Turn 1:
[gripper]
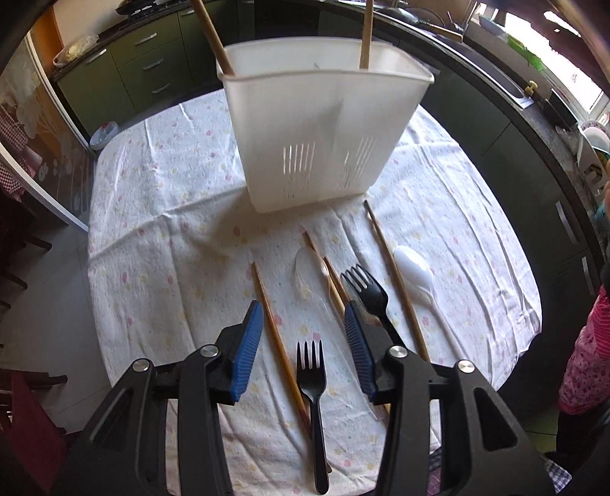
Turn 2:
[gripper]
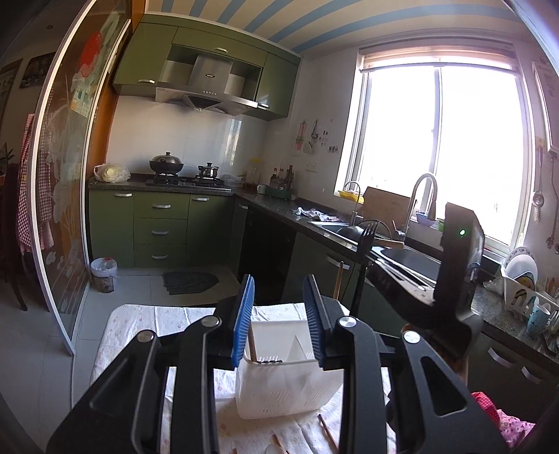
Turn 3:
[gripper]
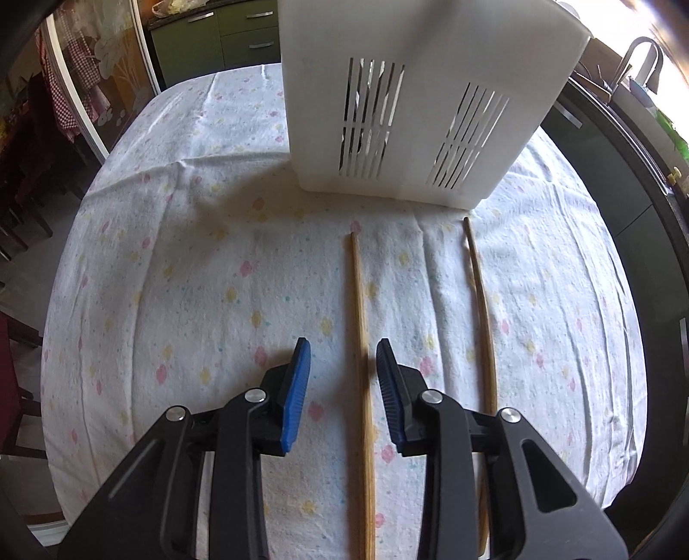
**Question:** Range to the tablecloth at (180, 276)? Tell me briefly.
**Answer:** Approximately 14.0 centimeters.

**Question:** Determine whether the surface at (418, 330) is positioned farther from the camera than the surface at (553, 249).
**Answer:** nope

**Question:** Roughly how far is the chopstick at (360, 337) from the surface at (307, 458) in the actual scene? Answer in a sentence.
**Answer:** It comes to 6.8 centimeters.

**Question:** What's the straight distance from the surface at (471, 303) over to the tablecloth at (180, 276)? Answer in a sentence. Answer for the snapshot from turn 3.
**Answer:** It's about 17.6 centimeters.

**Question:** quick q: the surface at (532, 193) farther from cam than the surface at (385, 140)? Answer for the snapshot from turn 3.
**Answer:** yep

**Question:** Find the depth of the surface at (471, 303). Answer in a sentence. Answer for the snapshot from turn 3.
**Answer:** The camera is 14.6 centimeters from the surface at (471, 303).

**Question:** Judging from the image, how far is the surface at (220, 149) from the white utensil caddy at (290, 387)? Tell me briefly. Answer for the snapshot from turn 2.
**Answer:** Around 232.9 centimeters, point to point.

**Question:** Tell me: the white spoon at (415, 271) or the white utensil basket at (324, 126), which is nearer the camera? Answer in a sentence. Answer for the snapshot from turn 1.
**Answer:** The white utensil basket is nearer.

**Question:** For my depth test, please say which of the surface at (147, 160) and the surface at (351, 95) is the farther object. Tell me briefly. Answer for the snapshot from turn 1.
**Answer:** The surface at (147, 160), I'd say.

